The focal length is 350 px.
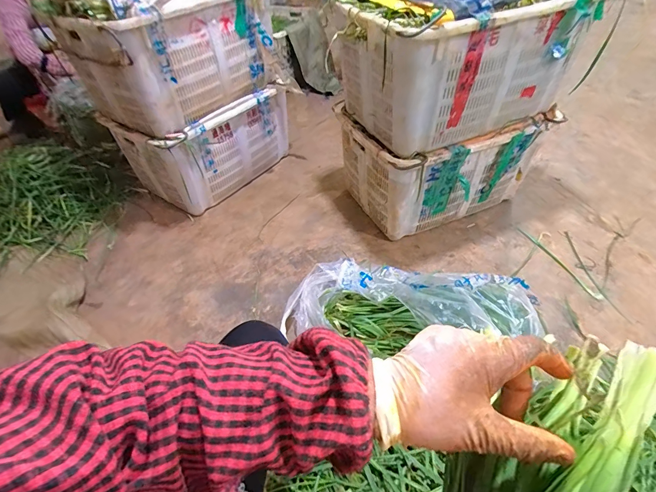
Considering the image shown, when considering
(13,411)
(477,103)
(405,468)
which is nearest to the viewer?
(13,411)

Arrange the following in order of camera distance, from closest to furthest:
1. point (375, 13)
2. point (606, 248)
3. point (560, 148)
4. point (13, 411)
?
1. point (13, 411)
2. point (375, 13)
3. point (606, 248)
4. point (560, 148)

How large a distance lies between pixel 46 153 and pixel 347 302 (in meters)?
1.532

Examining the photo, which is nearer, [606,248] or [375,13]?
[375,13]

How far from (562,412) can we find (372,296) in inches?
29.75

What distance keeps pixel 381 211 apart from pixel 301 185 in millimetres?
472

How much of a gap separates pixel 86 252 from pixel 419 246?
1260 mm

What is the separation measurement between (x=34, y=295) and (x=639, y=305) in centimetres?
196.4

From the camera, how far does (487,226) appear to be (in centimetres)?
136.9

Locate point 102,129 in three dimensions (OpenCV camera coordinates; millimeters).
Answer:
(-1083, -558, 1688)

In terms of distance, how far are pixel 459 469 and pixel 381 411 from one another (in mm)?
110

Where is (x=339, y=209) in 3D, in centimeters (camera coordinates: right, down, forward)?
(4.8, -15.5, 148.6)

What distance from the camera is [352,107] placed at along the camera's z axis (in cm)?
121.9

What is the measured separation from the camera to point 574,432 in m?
0.253

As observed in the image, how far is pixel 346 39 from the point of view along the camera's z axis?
1020 mm

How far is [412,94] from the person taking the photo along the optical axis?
0.928m

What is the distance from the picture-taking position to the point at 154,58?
38.95 inches

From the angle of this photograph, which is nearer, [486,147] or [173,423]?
[173,423]

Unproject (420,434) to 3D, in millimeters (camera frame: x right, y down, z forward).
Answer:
(61, 123, 230)

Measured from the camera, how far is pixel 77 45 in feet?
3.542

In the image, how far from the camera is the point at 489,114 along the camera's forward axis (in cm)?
105.0

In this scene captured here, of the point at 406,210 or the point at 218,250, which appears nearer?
the point at 406,210

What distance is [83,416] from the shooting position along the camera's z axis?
0.220 m
